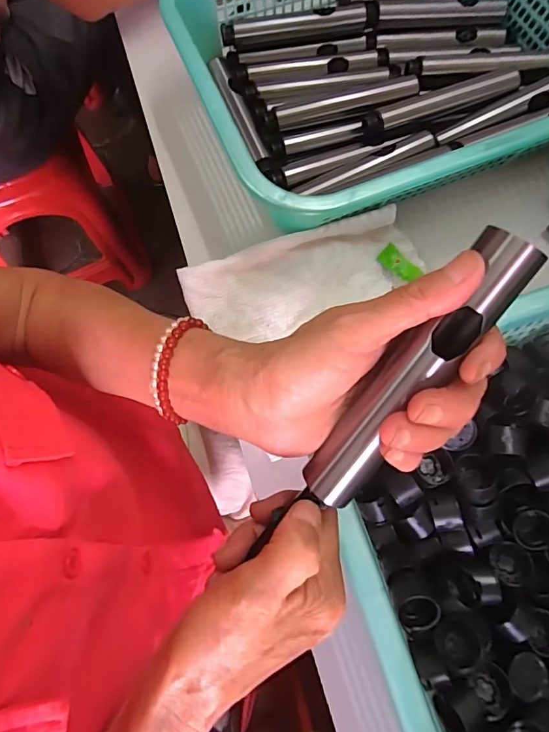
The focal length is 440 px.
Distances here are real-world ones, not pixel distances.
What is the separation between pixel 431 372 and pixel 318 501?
0.261 ft

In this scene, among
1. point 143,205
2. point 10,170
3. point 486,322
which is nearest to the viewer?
point 486,322

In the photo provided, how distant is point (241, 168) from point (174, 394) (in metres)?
0.185

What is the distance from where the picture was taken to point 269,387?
0.632 feet

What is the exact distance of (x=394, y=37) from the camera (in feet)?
1.499

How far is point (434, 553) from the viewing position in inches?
12.40

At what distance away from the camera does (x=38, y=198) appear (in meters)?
0.754

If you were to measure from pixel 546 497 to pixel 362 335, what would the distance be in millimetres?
230

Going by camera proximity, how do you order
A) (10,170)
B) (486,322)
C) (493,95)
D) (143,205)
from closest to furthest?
(486,322) → (493,95) → (10,170) → (143,205)

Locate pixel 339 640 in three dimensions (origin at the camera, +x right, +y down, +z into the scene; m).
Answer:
(0.046, 0.198, 0.366)

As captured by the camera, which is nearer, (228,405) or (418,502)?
(228,405)

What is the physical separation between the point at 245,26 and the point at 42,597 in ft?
1.674

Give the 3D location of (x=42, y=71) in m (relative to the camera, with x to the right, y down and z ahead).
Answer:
(-0.319, -0.406, 0.537)

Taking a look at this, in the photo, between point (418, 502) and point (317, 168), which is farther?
point (317, 168)

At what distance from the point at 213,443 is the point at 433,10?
527 mm

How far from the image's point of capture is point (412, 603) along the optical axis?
295 mm

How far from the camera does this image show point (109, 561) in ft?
0.896

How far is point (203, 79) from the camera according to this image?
33.2 cm

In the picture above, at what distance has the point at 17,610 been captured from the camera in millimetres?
200

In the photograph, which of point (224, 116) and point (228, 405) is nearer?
point (228, 405)

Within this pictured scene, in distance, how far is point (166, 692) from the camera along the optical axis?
203mm

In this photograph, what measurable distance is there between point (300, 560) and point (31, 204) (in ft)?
2.700

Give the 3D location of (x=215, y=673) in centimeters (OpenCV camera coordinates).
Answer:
(-2.6, 12.3, 20.0)
